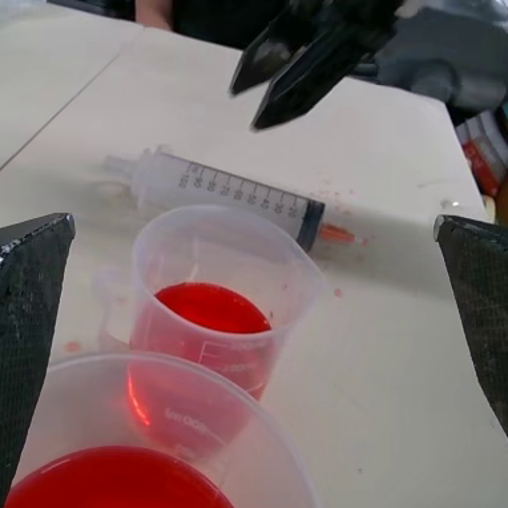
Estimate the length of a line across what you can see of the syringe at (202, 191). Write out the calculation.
Physical size ≈ 15.9 cm
Edges: (105, 166), (322, 222)
Size in the image = sqrt((322 - 105)^2 + (222 - 166)^2) = 224 px
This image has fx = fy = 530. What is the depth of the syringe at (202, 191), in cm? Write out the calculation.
Depth = focal length * physical size / size in the image = 530 * 15.9 / 224 = 37.6 cm
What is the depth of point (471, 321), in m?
0.085
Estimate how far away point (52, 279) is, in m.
0.087
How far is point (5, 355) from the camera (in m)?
0.068
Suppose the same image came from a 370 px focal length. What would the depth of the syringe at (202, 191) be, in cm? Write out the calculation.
Depth = focal length * physical size / size in the image = 370 * 15.9 / 224 = 26.3 cm
